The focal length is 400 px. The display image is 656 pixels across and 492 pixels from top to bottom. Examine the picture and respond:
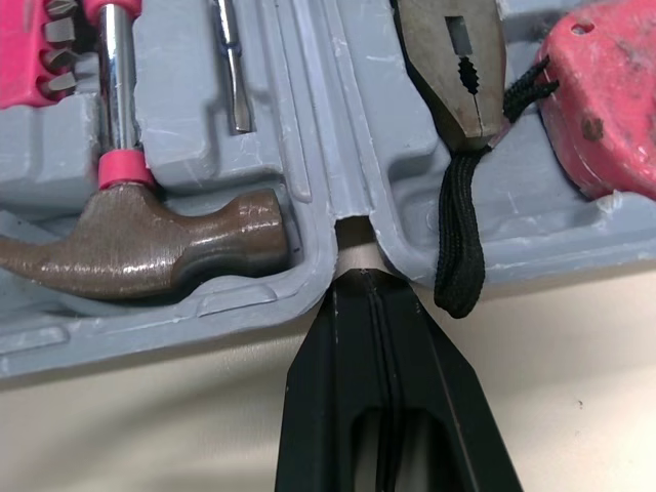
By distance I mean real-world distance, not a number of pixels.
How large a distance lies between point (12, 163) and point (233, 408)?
0.249 ft

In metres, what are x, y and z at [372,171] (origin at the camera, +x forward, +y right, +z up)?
(0.089, 0.010, 0.017)

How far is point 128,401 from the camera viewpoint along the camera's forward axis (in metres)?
0.092

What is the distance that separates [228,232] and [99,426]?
0.183 ft

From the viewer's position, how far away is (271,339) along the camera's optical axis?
0.096m

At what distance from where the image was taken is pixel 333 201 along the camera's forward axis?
0.288ft

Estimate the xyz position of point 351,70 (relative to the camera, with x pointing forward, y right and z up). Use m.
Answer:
(0.096, 0.005, 0.043)

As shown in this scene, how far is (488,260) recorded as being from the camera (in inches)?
3.45

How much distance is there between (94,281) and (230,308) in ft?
0.097

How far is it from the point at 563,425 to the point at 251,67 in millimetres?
116

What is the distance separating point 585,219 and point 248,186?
0.080m

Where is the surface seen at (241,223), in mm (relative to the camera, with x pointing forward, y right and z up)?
(87, -19, 5)

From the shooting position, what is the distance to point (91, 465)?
0.094m

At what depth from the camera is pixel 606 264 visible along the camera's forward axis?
88mm

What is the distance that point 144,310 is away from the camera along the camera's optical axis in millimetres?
87

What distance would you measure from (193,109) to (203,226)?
1.15 inches

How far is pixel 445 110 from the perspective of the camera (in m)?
0.096

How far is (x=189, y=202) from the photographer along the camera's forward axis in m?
0.101
